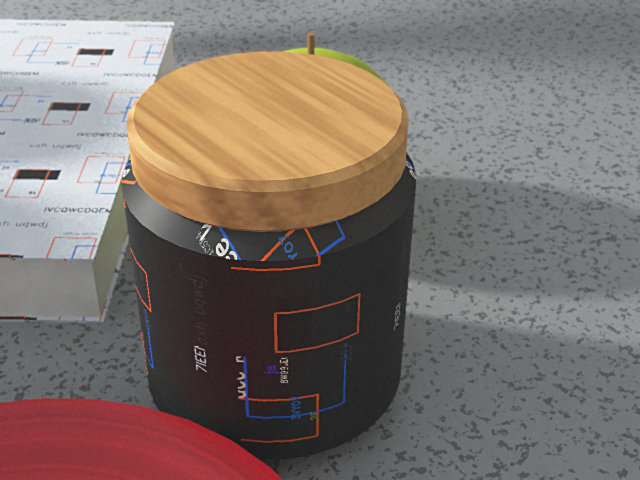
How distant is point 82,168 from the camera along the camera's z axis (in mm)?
362

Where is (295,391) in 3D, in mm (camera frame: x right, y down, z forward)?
(-7, 41, 262)

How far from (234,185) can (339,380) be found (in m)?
0.07

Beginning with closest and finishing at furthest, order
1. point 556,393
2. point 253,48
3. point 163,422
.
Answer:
point 163,422, point 556,393, point 253,48

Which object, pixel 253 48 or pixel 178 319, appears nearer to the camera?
pixel 178 319

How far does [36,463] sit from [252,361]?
69 mm

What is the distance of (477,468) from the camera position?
28.2 centimetres

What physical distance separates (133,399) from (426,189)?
0.16 m

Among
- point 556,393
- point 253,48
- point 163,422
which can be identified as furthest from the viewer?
point 253,48

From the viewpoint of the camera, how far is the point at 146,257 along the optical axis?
25.2cm

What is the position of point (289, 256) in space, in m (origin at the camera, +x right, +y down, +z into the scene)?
(-0.007, 0.004, 0.235)

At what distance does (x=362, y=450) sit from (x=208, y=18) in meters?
0.33

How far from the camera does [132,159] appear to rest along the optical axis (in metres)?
0.25

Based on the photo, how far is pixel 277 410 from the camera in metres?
0.27

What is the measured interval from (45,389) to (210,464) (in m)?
0.07

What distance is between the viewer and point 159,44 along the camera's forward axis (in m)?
0.45

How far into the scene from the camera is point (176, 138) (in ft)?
0.80

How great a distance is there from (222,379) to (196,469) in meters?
0.03

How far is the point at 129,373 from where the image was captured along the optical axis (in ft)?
1.03

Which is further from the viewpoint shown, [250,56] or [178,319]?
[250,56]

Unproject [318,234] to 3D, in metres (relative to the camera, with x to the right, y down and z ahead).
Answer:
(0.000, -0.001, 0.237)

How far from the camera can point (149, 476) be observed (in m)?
0.26
